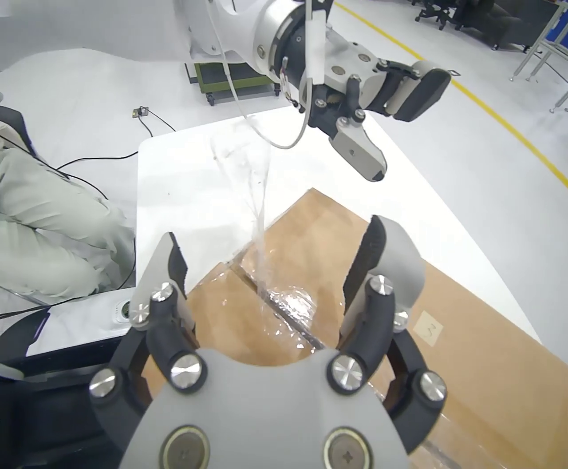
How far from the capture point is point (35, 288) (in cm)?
52.4

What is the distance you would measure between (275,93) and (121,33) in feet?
5.391

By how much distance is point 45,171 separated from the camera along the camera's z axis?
58.4cm

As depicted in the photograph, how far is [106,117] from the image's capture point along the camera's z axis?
1560 millimetres

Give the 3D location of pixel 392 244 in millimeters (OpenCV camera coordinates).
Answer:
(46, 6, 81)

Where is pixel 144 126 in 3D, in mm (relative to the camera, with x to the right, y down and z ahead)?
(-924, -748, 1492)

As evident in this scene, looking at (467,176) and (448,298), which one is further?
(467,176)

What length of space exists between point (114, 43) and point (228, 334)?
0.318 metres

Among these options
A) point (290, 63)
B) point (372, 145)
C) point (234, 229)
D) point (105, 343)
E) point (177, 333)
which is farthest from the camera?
point (105, 343)

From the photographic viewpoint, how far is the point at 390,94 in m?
0.197

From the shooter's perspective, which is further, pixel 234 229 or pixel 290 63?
pixel 234 229

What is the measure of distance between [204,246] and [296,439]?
366 mm

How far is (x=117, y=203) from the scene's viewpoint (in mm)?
1179

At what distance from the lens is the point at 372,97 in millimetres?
197

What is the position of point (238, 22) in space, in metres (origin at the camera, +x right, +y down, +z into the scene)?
(-0.031, -0.193, 0.184)

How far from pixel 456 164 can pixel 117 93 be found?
103.53 inches

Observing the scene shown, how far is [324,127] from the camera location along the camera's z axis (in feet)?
0.554

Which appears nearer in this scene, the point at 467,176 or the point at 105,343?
the point at 105,343

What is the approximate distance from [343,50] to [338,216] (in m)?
0.150

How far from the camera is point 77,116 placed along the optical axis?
157.4cm

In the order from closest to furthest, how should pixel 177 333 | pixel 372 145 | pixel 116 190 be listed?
pixel 177 333
pixel 372 145
pixel 116 190

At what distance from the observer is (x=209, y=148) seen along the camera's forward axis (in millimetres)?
503

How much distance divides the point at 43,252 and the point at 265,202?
62.5 cm
